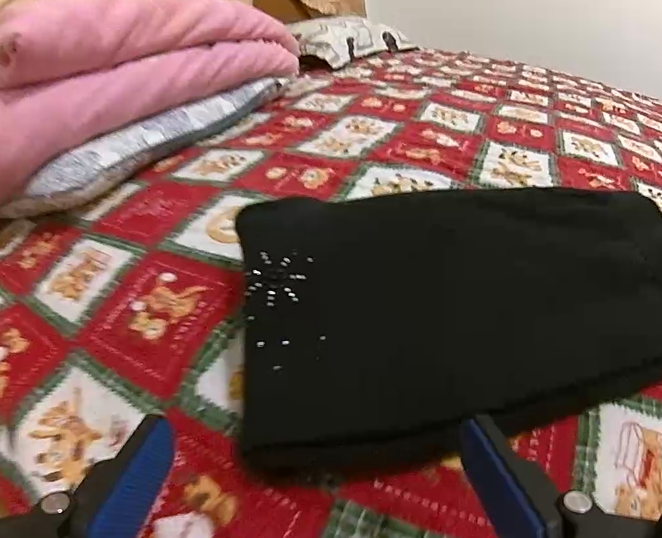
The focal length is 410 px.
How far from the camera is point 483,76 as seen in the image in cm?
82.9

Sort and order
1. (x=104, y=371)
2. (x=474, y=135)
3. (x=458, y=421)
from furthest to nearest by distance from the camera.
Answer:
(x=474, y=135) → (x=104, y=371) → (x=458, y=421)

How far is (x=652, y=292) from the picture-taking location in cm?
17.8

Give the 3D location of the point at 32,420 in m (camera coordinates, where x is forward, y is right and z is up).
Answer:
(0.176, -0.175, -0.084)

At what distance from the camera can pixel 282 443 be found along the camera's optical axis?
14.2cm

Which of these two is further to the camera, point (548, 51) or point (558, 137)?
point (548, 51)

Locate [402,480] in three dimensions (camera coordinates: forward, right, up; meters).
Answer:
(0.148, 0.031, -0.086)

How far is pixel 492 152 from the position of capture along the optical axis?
0.414 meters

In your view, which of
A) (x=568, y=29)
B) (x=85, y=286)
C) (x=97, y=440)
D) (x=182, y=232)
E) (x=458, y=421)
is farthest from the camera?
(x=568, y=29)

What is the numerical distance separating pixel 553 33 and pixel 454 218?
6.915 feet

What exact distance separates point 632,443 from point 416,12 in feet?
7.159

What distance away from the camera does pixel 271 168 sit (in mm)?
383

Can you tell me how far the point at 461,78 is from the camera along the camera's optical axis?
773 mm

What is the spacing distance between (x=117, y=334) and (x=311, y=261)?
0.434ft

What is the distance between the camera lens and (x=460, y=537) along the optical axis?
0.126m

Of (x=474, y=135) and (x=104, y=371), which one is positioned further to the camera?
(x=474, y=135)

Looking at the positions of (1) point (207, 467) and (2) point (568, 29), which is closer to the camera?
(1) point (207, 467)

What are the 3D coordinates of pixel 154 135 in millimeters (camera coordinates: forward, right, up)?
(415, -200, 157)

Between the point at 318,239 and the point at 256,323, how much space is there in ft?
0.199

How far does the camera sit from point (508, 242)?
0.210m

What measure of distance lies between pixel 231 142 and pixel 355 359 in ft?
1.271

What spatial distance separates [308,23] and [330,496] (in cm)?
108.5

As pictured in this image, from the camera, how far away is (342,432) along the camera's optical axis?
0.468ft
